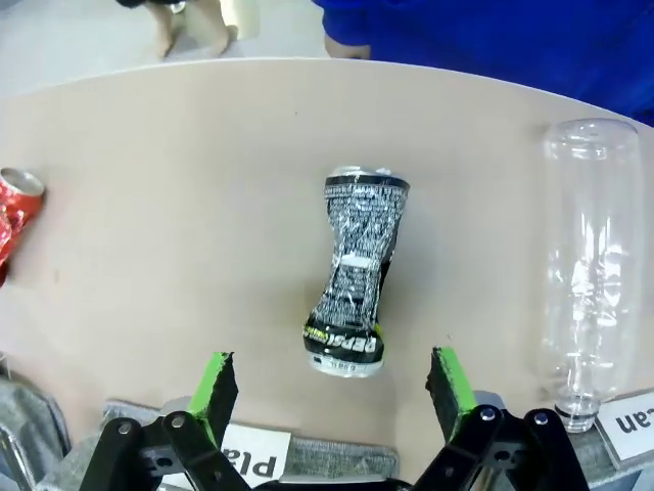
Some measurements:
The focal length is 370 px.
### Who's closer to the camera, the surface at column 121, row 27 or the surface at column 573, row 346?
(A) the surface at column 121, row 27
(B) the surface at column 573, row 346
(B)

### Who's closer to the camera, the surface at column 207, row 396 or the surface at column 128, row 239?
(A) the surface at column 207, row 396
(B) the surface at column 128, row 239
(A)

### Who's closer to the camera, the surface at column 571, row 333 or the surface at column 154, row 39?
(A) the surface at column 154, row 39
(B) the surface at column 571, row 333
(B)

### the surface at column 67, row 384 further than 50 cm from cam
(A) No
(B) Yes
(A)

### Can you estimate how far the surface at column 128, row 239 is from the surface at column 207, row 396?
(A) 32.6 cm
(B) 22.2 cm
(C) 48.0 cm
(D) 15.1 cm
(B)

